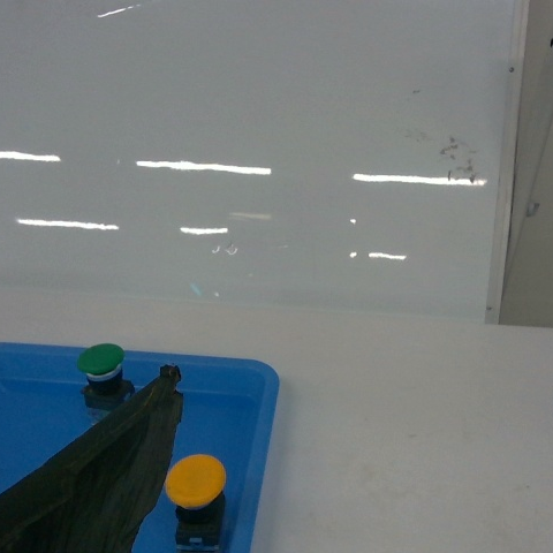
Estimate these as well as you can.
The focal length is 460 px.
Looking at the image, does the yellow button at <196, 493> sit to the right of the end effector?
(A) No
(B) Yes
A
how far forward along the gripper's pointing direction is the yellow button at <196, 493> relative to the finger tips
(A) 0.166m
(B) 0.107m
B
